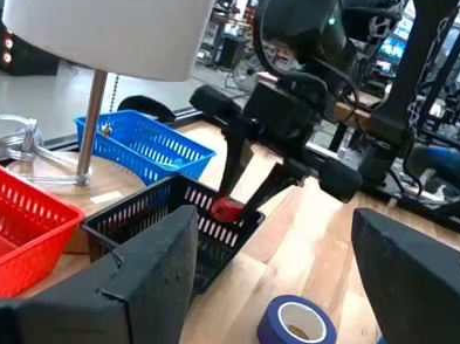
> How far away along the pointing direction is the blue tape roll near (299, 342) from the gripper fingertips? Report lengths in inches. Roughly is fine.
about 5 in
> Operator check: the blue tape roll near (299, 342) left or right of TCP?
right
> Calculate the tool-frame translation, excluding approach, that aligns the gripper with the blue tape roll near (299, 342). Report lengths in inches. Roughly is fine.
right: 1 in, down: 7 in
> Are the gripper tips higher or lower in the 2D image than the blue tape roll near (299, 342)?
higher
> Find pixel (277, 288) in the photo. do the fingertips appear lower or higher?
higher
